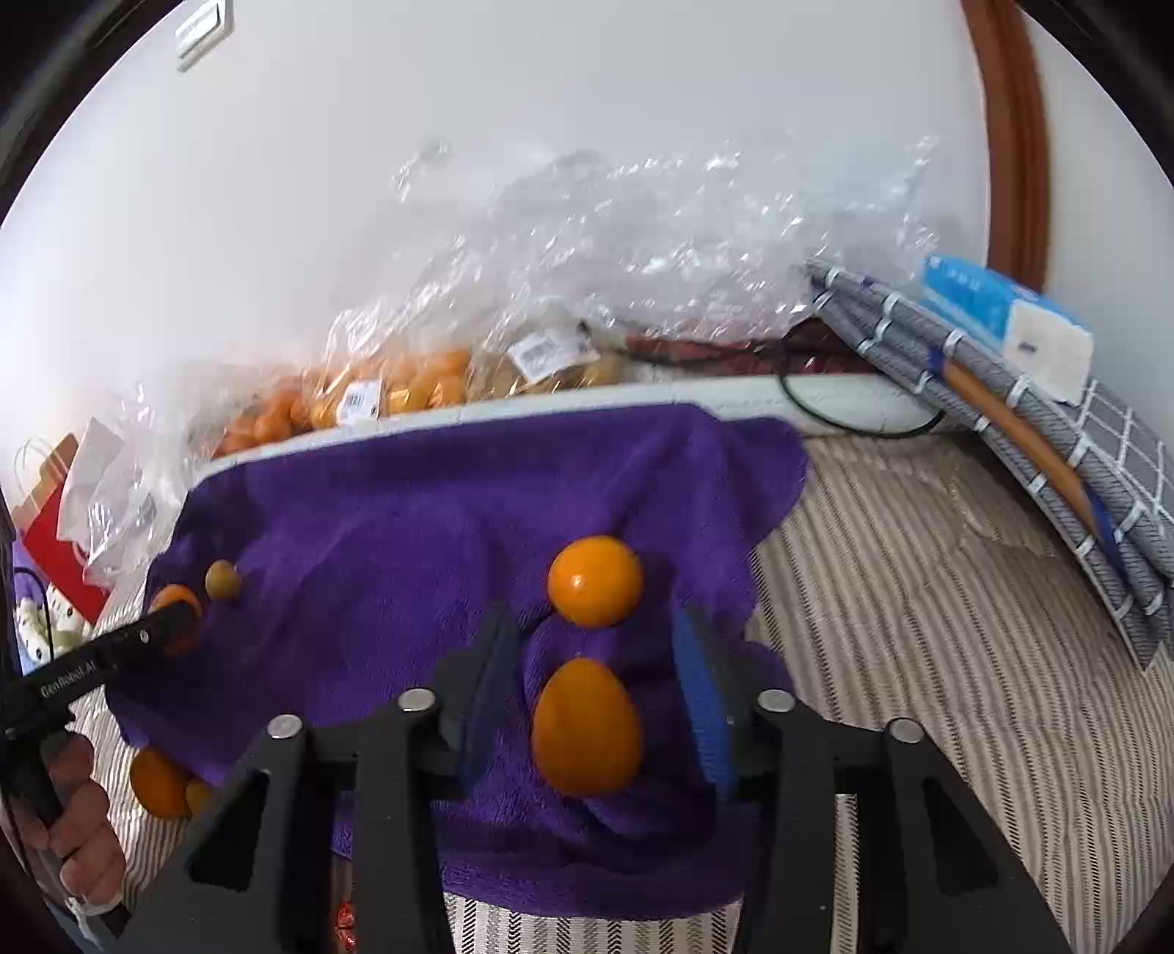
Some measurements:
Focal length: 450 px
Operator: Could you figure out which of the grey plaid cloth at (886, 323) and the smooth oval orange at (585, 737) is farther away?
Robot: the grey plaid cloth
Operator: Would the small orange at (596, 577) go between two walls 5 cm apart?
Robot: yes
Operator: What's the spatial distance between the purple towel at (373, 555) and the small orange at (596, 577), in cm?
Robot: 13.4 cm
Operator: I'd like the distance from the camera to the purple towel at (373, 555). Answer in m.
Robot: 0.218 m
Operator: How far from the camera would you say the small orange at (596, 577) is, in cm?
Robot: 15.6 cm
